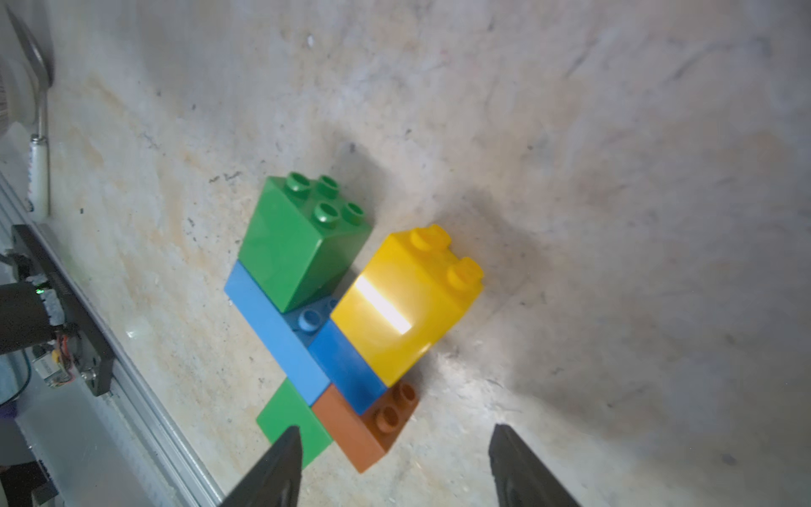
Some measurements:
Give the end-effector-frame move to the green brick near (x=308, y=229), all three parts. I need it in centimetres. Round it.
=> Left 3 cm / up 6 cm / forward 3 cm.
Operator check: the orange-brown brick near (x=364, y=435) left or right of TCP?
=> Left.
